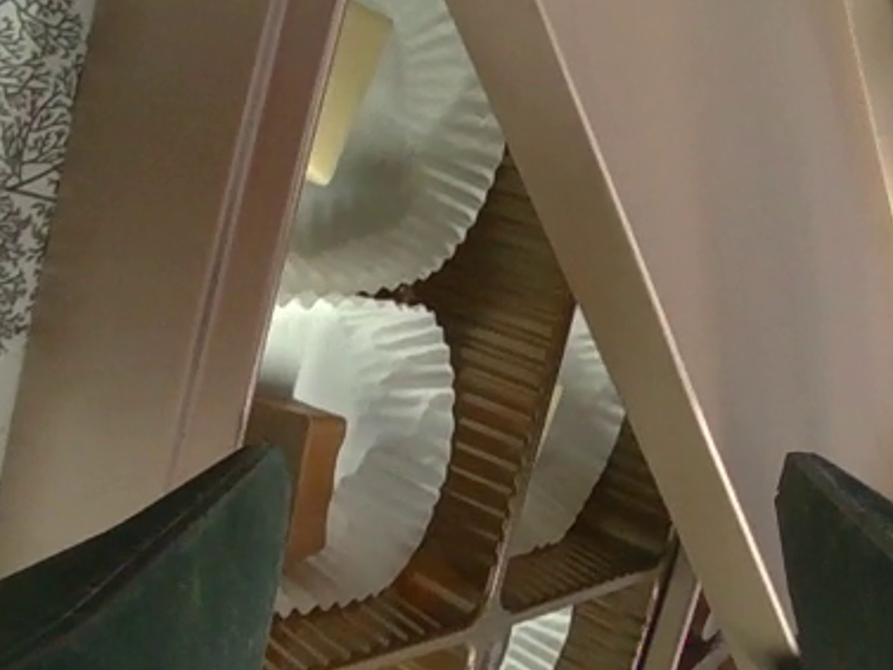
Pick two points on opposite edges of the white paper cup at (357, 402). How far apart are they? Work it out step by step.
Real size ≈ 7.1 cm
Edges: (349, 298), (374, 593)
Size in pixels = sqrt((374 - 349)^2 + (593 - 298)^2) = 296 px
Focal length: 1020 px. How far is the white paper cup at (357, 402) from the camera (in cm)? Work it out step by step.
Depth = focal length * real size / size in pixels = 1020 * 7.1 / 296 = 24.5 cm
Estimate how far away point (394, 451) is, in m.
0.247
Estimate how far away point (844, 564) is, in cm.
11.7
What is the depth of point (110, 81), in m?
0.174
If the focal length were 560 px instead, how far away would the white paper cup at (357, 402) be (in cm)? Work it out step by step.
Depth = focal length * real size / size in pixels = 560 * 7.1 / 296 = 13.4 cm
